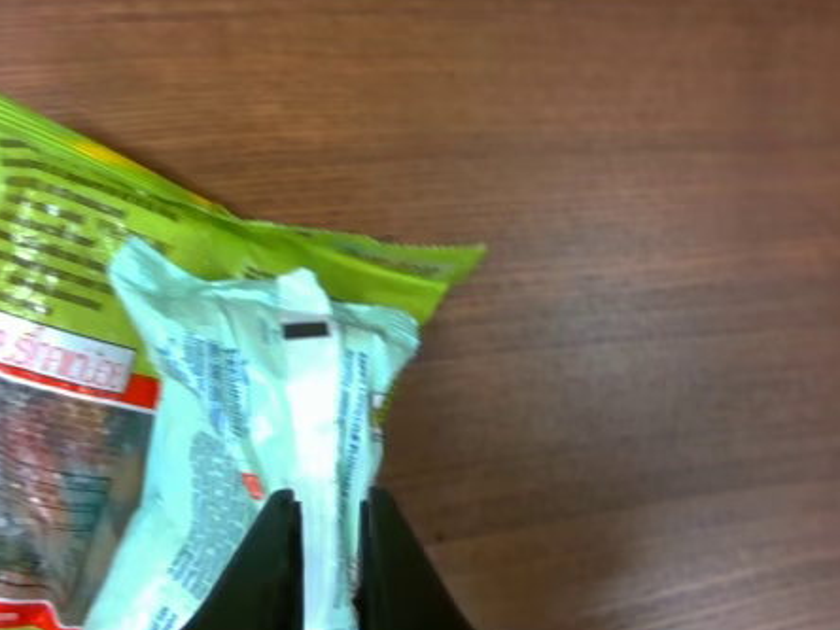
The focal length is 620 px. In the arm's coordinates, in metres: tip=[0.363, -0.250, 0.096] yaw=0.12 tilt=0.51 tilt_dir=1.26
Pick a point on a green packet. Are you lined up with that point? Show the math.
Green packet: pixel (16, 481)
Going straight down, the gripper lands at: (328, 522)
Error right in the image ≈ -0.065 m
Error up in the image ≈ -0.011 m (measured parallel to the ground, though from here the point appears above the landing spot)
Image right, in the arm's axes = (cos(yaw), sin(yaw)) = (cos(0.12), sin(0.12)) = (0.993, 0.120)
Image up, in the arm's axes = (-sin(yaw), cos(yaw)) = (-0.120, 0.993)
Move = error right × image right + error up × image up = -0.065 × (0.993, 0.120) + (-0.011) × (-0.120, 0.993) = (-0.063, -0.019) m
New position = tip + move = (0.363, -0.250) + (-0.063, -0.019) = (0.300, -0.269) m
Distance to move = √((-0.063)² + (-0.019)²) = 0.066 m
Lined up (within 0.02 m)? 0.066 ≥ 0.02, so no
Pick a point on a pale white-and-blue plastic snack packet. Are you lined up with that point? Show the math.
Pale white-and-blue plastic snack packet: pixel (280, 360)
Going straight down, the gripper lands at: (328, 522)
Error right in the image ≈ -0.004 m
Error up in the image ≈ 0.023 m
Image right, in the arm's axes = (cos(yaw), sin(yaw)) = (cos(0.12), sin(0.12)) = (0.993, 0.120)
Image up, in the arm's axes = (-sin(yaw), cos(yaw)) = (-0.120, 0.993)
Move = error right × image right + error up × image up = -0.004 × (0.993, 0.120) + 0.023 × (-0.120, 0.993) = (-0.007, 0.022) m
New position = tip + move = (0.363, -0.250) + (-0.007, 0.022) = (0.356, -0.228) m
Distance to move = √((-0.007)² + 0.022²) = 0.023 m
Lined up (within 0.02 m)? 0.023 ≥ 0.02, so no
